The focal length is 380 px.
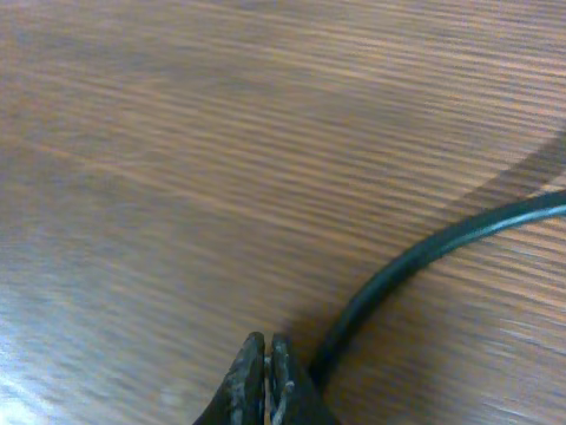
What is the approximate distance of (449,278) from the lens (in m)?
0.099

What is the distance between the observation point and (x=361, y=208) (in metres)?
0.105

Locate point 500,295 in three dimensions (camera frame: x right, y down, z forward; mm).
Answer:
(54, 21, 97)

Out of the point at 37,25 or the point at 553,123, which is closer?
the point at 553,123

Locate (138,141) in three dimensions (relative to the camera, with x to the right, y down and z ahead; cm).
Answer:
(-4.5, -2.2, 11.8)

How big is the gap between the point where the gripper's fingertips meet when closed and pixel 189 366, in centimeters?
2.7

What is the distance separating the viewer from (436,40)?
0.108m

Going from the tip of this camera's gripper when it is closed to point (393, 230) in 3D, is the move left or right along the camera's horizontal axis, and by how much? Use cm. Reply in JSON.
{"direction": "right", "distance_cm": 3.3}

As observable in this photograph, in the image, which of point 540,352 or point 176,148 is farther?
point 176,148

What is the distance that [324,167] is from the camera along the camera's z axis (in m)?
0.108

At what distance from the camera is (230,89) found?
0.116 meters

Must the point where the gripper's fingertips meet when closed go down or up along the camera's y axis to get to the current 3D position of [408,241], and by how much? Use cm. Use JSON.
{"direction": "up", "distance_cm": 2.7}

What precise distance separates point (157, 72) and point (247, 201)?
5.2cm

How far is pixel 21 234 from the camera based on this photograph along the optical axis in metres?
0.120

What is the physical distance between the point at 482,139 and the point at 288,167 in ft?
0.171

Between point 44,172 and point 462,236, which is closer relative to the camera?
point 462,236

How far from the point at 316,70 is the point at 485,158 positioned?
52 mm

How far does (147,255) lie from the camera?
4.43 inches

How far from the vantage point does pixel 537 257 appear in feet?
0.317

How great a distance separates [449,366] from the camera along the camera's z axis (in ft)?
0.316

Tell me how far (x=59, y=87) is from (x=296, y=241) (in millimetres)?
95

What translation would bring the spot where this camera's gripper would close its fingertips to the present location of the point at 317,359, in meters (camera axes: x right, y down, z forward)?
(0.012, 0.004, 0.006)

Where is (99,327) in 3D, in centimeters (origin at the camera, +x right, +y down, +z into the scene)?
(-5.5, 3.4, 11.2)

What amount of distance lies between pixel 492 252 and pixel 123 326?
0.104 metres

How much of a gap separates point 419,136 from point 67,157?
0.355ft
